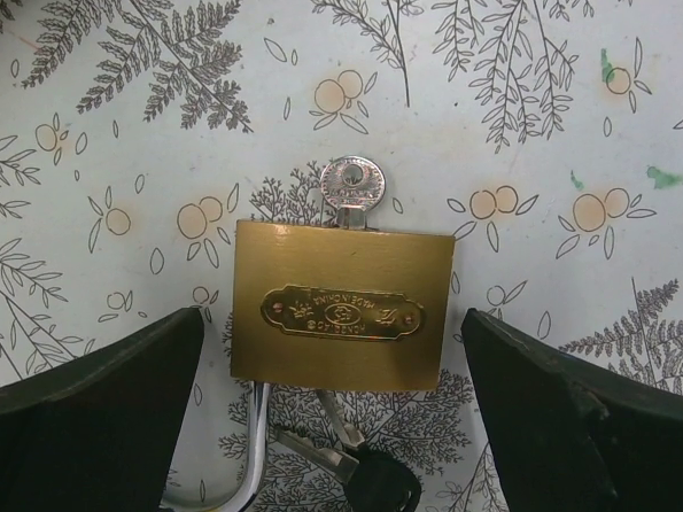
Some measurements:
pixel <13, 459> vs pixel <371, 418> nearer: Pixel <13, 459>
nearer of pixel <675, 403> and pixel <476, 7>: Pixel <675, 403>
depth to pixel <597, 493>: 7 cm
3D distance between pixel <538, 132> and pixel <597, 493>: 11 cm
